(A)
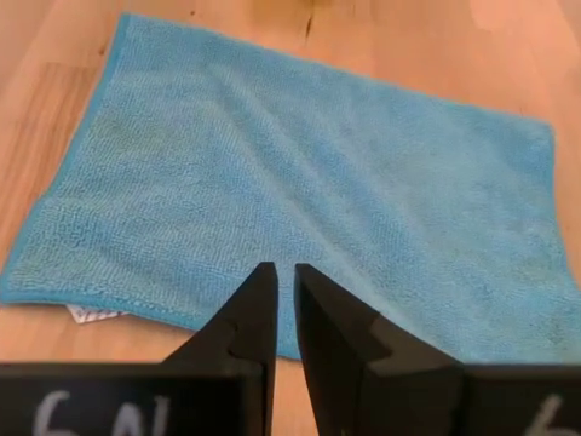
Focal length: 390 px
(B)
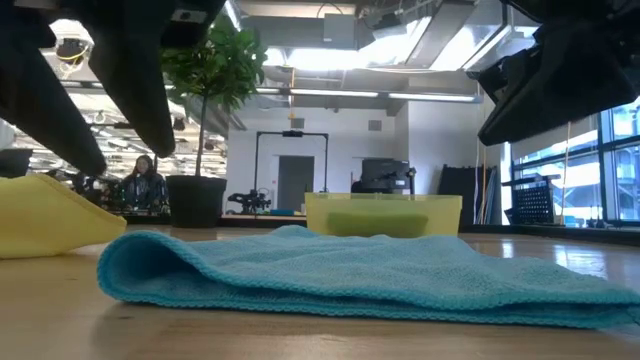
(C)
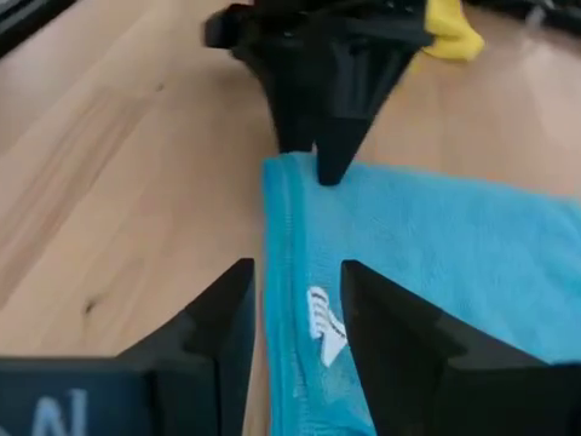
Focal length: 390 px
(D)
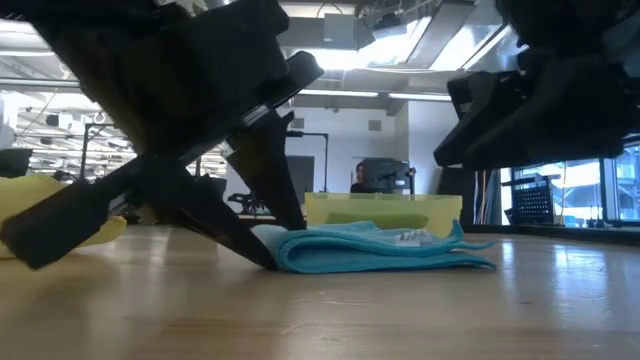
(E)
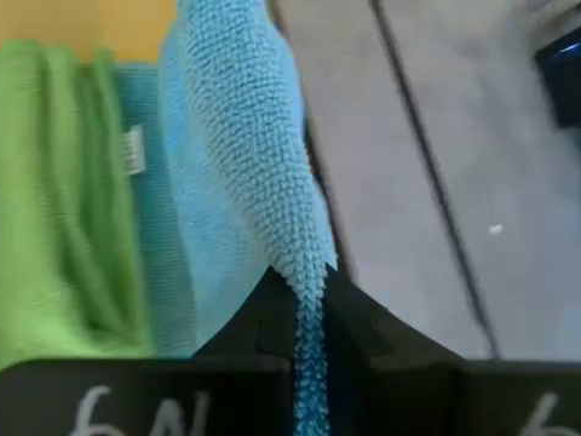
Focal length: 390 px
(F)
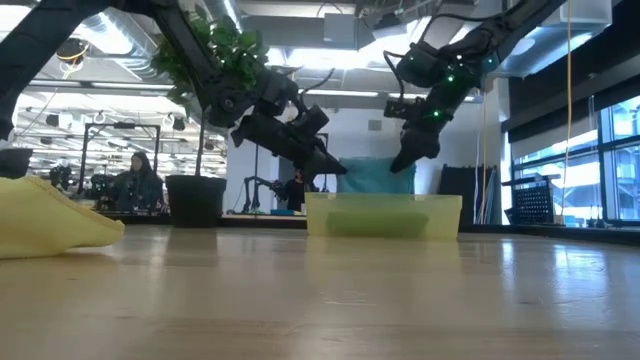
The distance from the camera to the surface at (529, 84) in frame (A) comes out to 0.319 metres.
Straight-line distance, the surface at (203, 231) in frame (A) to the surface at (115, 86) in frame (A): 0.114 metres.
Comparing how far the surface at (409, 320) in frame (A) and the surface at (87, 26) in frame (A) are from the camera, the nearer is the surface at (409, 320) in frame (A).
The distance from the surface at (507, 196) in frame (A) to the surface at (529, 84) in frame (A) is 0.119 metres.
